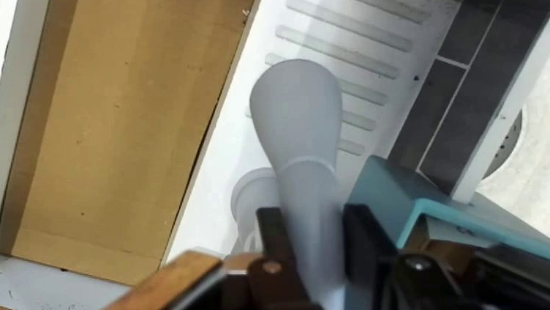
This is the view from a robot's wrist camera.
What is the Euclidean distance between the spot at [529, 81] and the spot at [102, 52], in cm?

30.8 cm

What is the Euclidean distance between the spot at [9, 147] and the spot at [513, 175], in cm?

97.1 cm

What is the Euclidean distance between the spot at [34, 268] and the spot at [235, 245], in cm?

21.9 cm

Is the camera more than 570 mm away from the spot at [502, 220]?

Nope

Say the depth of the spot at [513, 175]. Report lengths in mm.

1107 mm

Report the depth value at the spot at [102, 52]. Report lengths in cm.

42.7 cm

